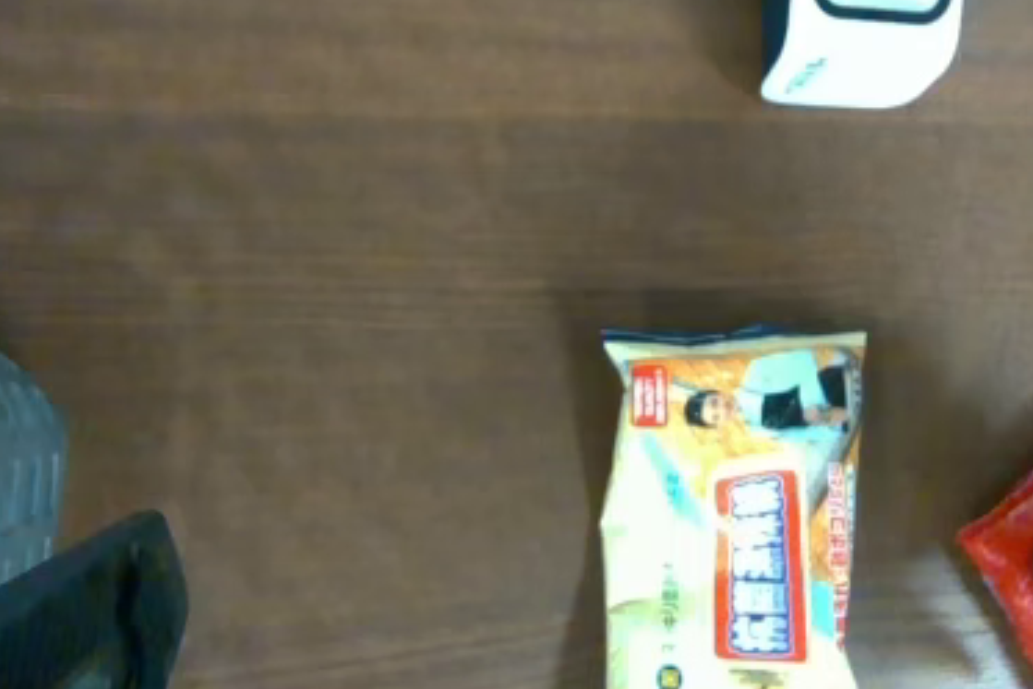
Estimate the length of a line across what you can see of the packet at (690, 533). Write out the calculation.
Physical size ≈ 11.6 cm
Endpoints: (602, 535), (851, 532)
Apparent size = √((851 - 602)² + (535 - 532)²) = 249 px
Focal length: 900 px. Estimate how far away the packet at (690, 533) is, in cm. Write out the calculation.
Distance from the camera = focal length × physical size / apparent size = 900 × 11.6 / 249 = 41.9 cm
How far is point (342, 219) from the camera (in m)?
0.430
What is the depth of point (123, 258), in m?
0.408
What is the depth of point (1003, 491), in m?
0.476
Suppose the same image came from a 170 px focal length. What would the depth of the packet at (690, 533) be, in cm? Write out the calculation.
Distance from the camera = focal length × physical size / apparent size = 170 × 11.6 / 249 = 7.9 cm
